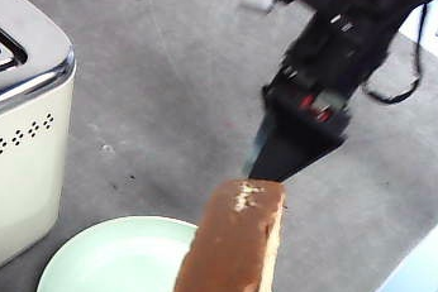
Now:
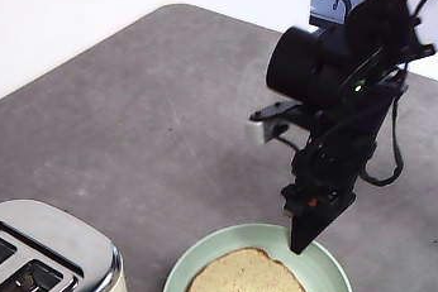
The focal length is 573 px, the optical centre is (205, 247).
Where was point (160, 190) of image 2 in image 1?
[114, 54]
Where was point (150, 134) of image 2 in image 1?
out of view
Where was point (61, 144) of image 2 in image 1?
out of view
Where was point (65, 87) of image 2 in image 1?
out of view
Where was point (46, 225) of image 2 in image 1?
out of view
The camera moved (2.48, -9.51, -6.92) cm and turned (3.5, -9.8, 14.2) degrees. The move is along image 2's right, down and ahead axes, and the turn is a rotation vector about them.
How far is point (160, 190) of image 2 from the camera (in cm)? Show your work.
Same point in image 1: (114, 54)
Lens distortion: small
Without the rotation = (114, 54) rotated by (-3.5, 9.8, -14.2) degrees = (174, 110)
Shift in y = 110 - 190 = -80 px
Pixels from centre = 110 - 247 = -137 px
Depth = (focal length * move down - pixels from centre * move ahead) / shift = (573 * (-9.51) - (-137) * (-6.92)) / (-80) = (-5449.23 - 948.04) / (-80) = -6397.27 / (-80) = 80.0 cm
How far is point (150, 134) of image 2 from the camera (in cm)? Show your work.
Same point in image 1: out of view, so can't triangulate
Estimated depth: about 90.3 cm
